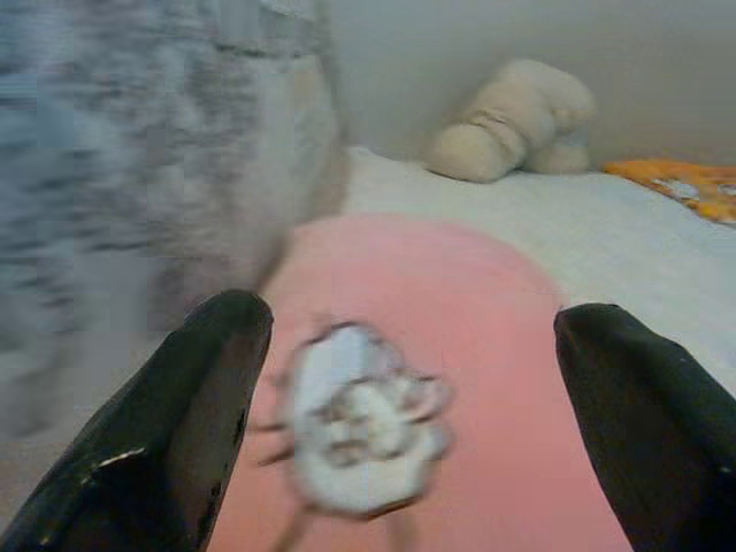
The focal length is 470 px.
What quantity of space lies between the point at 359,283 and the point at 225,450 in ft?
0.66

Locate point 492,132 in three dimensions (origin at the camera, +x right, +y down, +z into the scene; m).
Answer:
(0.278, -0.345, 1.099)

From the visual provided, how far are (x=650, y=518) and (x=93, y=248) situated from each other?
7.01 inches

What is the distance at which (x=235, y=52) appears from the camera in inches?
13.25

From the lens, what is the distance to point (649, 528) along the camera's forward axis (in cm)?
7.1

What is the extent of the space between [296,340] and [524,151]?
106.9 centimetres

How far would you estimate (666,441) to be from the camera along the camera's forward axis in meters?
0.07

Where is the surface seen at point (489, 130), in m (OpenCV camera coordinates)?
(0.270, -0.351, 1.101)

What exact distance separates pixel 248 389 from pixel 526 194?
0.99m

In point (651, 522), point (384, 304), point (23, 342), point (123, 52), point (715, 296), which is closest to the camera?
point (651, 522)

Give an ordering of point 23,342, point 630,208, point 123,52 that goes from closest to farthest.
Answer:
point 23,342 < point 123,52 < point 630,208

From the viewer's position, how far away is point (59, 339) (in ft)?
0.49

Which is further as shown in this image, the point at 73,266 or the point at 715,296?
the point at 715,296

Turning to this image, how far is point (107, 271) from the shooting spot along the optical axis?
0.17 m

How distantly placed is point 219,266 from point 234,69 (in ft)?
0.50

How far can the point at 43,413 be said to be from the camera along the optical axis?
0.14m

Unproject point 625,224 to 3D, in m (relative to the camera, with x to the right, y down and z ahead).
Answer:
(0.474, -0.105, 0.886)

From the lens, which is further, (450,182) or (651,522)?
(450,182)

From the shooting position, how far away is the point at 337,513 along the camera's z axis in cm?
16.5

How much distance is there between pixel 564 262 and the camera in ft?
2.29

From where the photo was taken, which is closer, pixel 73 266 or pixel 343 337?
pixel 73 266

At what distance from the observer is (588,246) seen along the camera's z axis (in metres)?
0.77

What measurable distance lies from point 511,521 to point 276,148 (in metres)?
0.36
